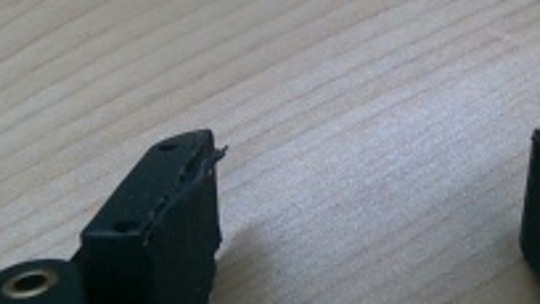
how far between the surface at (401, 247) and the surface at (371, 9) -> 61 millimetres
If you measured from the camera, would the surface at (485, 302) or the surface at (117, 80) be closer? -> the surface at (485, 302)
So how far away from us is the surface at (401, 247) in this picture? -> 107 millimetres
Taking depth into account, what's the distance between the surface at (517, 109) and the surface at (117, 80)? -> 90 millimetres
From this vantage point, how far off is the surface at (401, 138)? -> 119 millimetres
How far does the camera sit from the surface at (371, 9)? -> 137 millimetres
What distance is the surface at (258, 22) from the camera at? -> 140 millimetres
